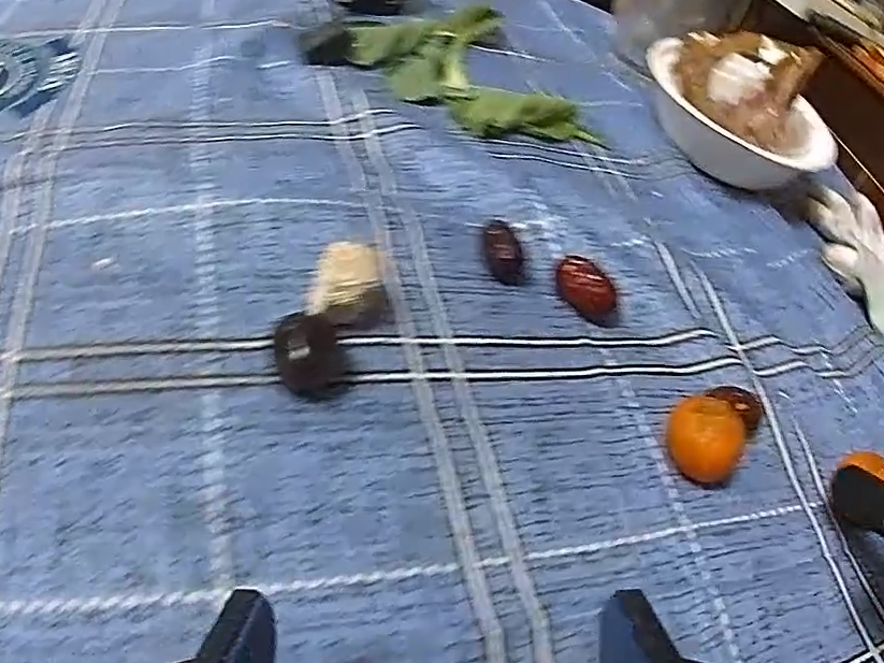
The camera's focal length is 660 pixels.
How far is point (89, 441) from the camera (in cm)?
17.8
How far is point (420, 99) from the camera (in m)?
0.349
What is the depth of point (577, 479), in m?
0.220
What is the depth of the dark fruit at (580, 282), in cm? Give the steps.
True span ≈ 3.1 cm
Edges: (560, 262), (613, 315)
Apparent span = √((613 - 560)² + (315 - 262)²) = 75 px
Depth = focal length · true span / apparent span = 660 · 3.1 / 75 = 27.3 cm
